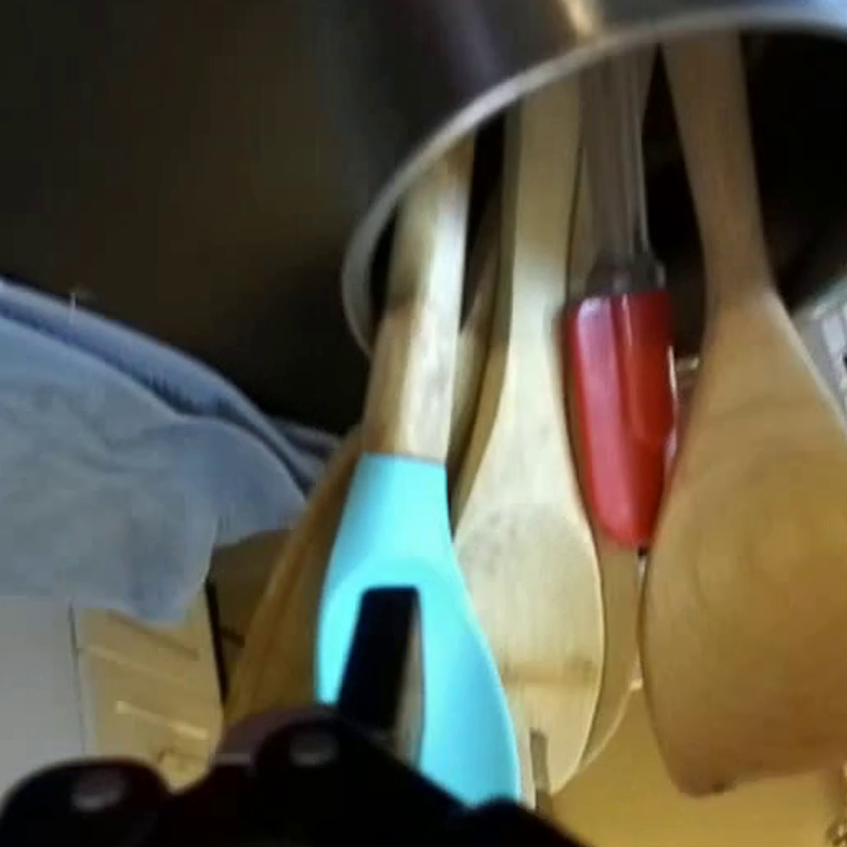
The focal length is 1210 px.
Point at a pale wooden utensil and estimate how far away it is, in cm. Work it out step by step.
Location: (522, 530)
Edge pixels: (509, 141), (538, 785)
Apparent size = sqrt((538 - 509)**2 + (785 - 141)**2) = 645 px
Physical size ~ 17.2 cm
Depth = focal length * physical size / apparent size = 1210 * 17.2 / 645 = 32.3 cm
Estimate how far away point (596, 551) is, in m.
0.335
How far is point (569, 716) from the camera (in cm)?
33.7
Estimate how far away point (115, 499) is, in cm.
64.3
